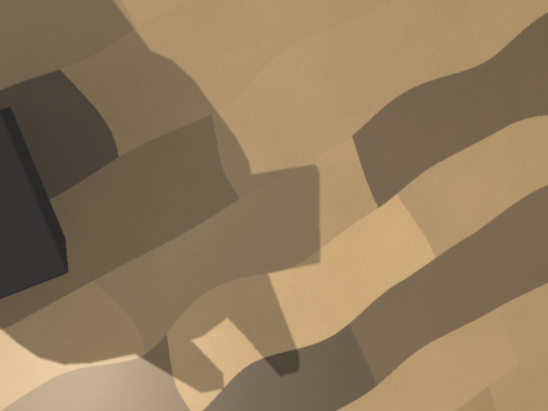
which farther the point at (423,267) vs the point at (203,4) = The point at (423,267)
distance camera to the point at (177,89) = 162 millimeters
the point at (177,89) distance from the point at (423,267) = 79 millimeters
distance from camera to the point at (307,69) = 170 millimeters
